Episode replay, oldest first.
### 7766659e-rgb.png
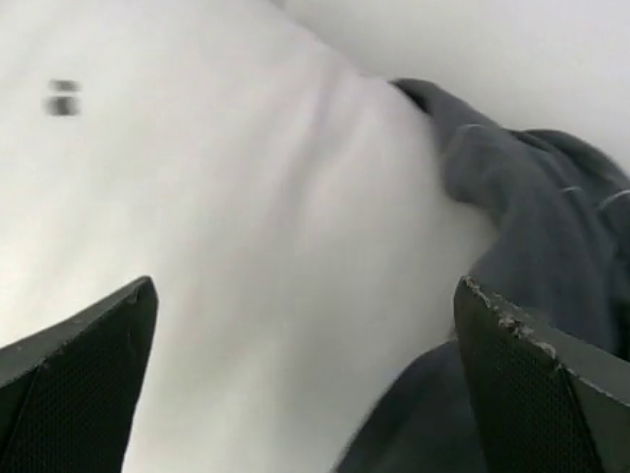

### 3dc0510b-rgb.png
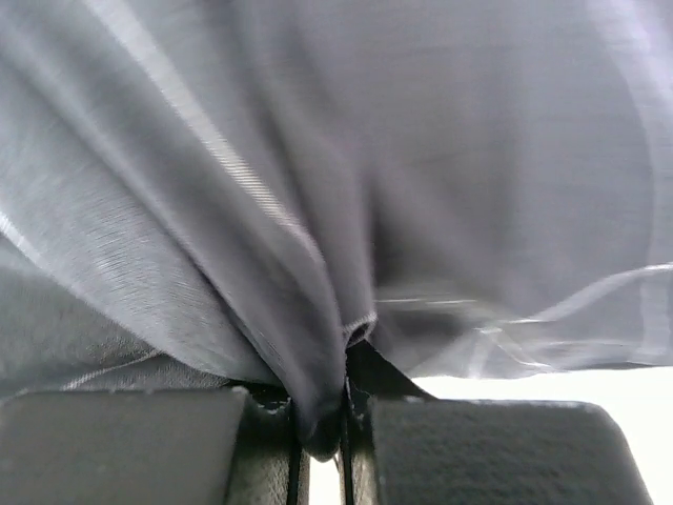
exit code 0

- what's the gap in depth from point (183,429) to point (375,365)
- 5.9 cm
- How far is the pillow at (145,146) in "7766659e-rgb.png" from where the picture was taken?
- 21.3 cm
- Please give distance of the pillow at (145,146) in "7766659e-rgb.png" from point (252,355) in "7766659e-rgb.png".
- 8.7 cm
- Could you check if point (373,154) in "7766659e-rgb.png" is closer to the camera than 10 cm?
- Nope
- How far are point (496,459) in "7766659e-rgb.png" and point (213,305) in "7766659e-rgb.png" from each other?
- 11.4 cm
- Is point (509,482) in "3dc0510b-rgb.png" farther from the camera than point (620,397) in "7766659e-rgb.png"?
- Nope
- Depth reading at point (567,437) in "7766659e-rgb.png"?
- 8.7 cm
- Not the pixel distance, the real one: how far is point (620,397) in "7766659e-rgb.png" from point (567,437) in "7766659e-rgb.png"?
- 1.4 cm
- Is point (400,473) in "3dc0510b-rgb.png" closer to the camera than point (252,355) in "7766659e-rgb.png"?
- Yep
